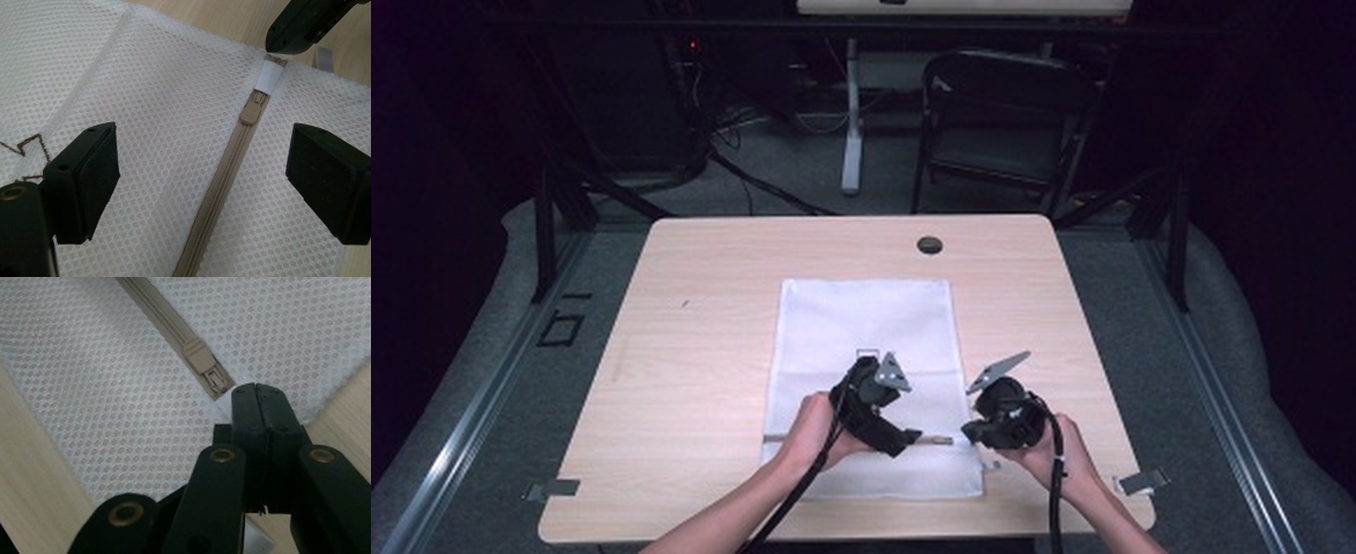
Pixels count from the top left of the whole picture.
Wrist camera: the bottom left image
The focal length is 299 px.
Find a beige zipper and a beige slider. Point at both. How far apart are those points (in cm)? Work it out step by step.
Beige zipper: pixel (145, 302), depth ≈ 15.1 cm
Beige slider: pixel (204, 366), depth ≈ 14.2 cm
Difference in the image plane ≈ 4.5 cm
Depth difference = 15.1 - 14.2 = 0.9 cm
Total distance = √(difference in the image plane² + depth difference²) = √(4.5² + 0.9²) = 4.6 cm
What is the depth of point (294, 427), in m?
0.069
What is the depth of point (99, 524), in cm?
4.9
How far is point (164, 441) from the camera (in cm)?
13.9
